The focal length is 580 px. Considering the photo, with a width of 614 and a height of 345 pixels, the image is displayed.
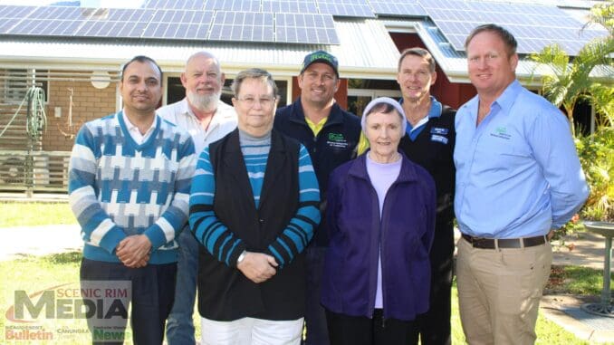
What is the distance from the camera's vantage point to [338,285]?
137 inches

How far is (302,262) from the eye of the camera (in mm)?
3498

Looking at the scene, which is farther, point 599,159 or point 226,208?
point 599,159

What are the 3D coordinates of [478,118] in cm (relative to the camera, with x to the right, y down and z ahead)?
(112, -35, 379)

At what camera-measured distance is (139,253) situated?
3.43 meters

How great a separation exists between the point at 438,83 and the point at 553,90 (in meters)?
5.90

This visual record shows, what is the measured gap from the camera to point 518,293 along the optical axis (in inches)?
136

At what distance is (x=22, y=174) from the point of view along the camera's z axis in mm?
13031

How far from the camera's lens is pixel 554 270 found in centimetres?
801

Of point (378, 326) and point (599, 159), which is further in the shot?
point (599, 159)

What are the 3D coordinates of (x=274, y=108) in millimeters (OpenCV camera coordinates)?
(-194, -388, 3508)

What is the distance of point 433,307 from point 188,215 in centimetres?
191

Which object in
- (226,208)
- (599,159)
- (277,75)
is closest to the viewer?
(226,208)

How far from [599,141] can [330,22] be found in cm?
640

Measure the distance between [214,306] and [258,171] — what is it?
0.82 m

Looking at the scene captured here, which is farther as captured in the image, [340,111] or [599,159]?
[599,159]

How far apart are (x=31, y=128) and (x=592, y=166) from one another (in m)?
11.5

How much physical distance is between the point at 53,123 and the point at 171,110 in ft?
35.1

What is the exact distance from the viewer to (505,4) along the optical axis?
16.7m

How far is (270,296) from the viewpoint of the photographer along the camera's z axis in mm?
3326

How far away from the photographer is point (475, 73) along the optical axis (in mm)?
3602

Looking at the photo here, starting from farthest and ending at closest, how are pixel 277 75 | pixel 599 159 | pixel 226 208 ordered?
pixel 277 75 → pixel 599 159 → pixel 226 208

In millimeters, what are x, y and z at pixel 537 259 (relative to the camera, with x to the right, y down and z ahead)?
(1378, 520, 3475)
